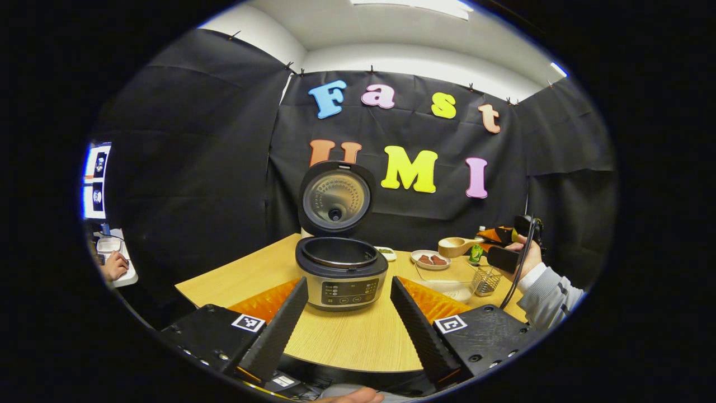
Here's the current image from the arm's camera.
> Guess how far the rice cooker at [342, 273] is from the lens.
Somewhere near 308 millimetres.
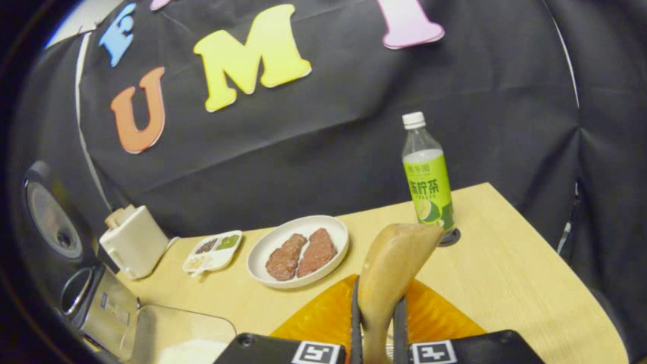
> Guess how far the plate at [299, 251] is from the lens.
Somewhere near 457 millimetres.
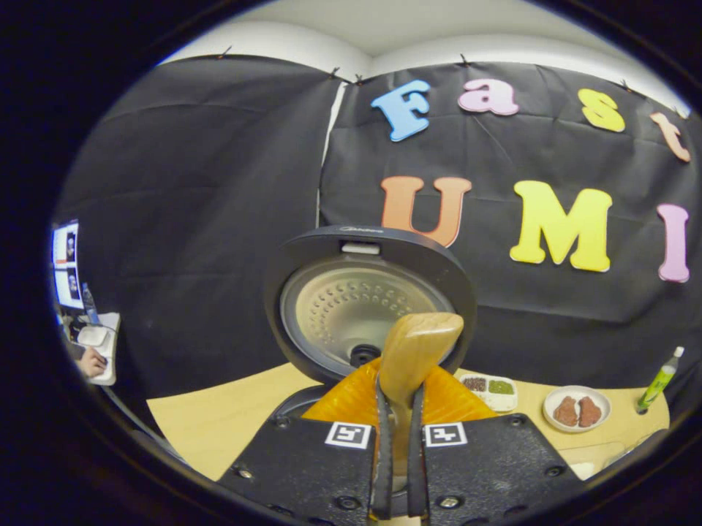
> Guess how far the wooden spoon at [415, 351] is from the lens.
Somewhere near 95 millimetres.
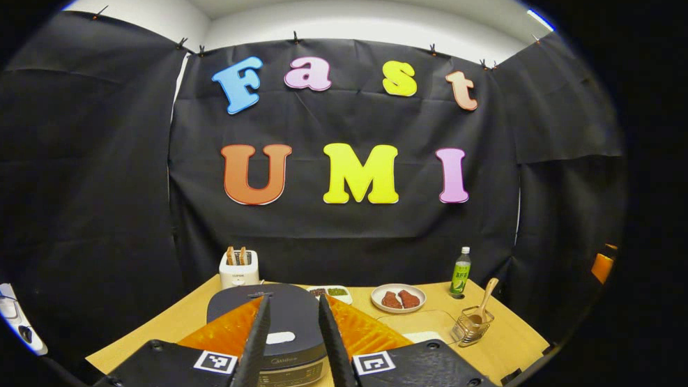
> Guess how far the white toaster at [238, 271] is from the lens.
Somewhere near 525 millimetres.
